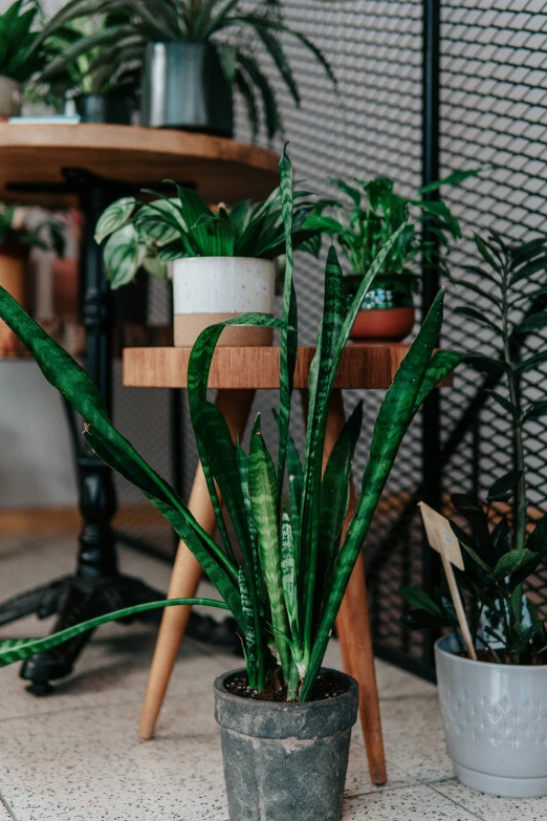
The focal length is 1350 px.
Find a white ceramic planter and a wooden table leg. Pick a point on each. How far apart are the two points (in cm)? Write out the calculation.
White ceramic planter: pixel (221, 297), depth: about 171.4 cm
Wooden table leg: pixel (358, 623), depth: about 171.3 cm
Offset in the image plane: about 45.0 cm
Depth offset = 171.4 - 171.3 = 0.1 cm
Total distance = sqrt(offset in the image plane^2 + depth offset^2) = sqrt(45.0^2 + 0.1^2) = 45.0 cm
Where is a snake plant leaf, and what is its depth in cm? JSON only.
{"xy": [377, 471], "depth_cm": 150.8}
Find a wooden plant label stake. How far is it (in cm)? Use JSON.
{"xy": [447, 557], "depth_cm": 165.1}
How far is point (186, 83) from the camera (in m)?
2.029
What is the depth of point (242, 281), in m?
1.719
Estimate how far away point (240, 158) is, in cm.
205.0
